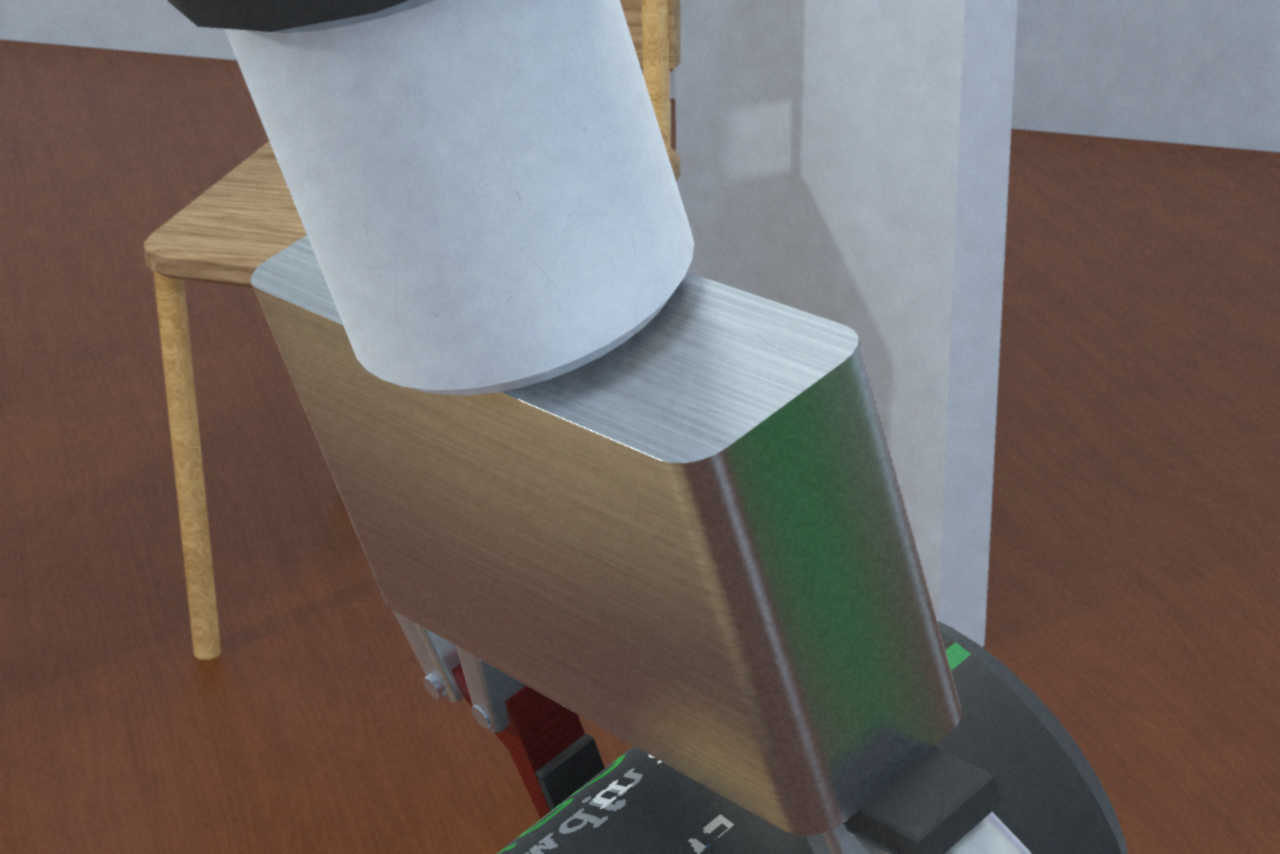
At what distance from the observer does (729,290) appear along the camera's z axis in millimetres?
356

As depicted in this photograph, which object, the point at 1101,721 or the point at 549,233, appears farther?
the point at 1101,721

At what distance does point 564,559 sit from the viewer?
0.36m

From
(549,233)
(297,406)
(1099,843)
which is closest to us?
(549,233)

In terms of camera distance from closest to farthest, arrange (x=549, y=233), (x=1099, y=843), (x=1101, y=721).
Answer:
(x=549, y=233), (x=1099, y=843), (x=1101, y=721)

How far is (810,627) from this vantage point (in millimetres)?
341

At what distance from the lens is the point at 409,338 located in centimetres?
34.5

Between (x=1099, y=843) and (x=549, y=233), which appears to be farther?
(x=1099, y=843)

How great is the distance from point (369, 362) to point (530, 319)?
0.03 m

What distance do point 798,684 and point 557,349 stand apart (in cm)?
5.5

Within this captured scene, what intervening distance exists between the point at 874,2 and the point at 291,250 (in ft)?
7.26

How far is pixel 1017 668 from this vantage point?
8.671ft

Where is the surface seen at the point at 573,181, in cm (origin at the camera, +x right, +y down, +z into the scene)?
(-0.9, -3.2, 33.5)

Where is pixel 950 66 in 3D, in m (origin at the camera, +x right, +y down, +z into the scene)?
(0.289, -0.336, 2.408)

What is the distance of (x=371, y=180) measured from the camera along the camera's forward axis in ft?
1.09

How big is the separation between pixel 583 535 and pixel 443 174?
2.23 inches

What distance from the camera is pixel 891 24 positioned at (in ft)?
8.30

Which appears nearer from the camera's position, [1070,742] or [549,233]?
[549,233]

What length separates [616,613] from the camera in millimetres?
361

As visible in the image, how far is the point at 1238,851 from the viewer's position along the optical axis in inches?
92.68

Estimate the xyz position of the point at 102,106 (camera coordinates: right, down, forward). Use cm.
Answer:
(-88.6, -52.8, 425.7)

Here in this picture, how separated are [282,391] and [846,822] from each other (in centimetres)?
294.1

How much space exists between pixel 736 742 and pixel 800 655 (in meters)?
0.02
